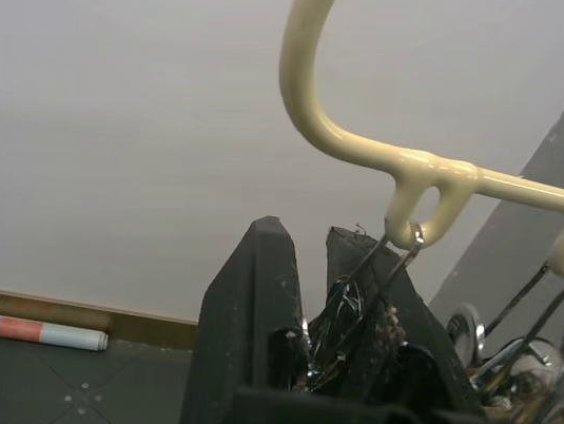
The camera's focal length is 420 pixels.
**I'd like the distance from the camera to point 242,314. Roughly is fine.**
Approx. 3 inches

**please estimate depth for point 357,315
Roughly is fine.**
Approx. 3 inches

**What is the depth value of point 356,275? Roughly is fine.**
Approx. 3 inches

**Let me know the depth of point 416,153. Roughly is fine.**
Approx. 3 inches

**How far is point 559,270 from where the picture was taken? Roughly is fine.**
Approx. 4 inches

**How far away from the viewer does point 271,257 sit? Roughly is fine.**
Approx. 3 inches

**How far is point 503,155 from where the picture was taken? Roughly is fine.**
Approx. 29 inches

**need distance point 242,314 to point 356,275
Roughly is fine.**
Approx. 1 inch

